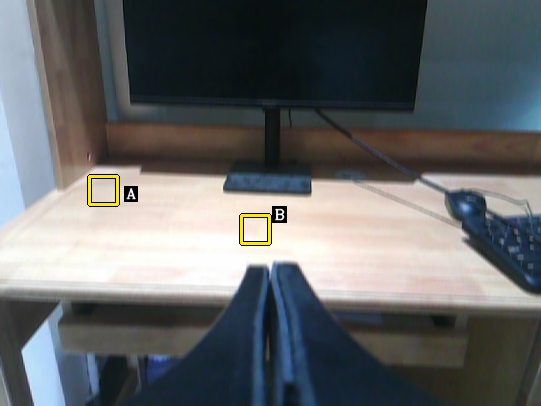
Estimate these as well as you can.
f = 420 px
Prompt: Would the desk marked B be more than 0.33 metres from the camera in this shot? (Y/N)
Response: Y

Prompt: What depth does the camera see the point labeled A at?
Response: 0.814 metres

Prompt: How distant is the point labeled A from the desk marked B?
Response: 0.333 metres

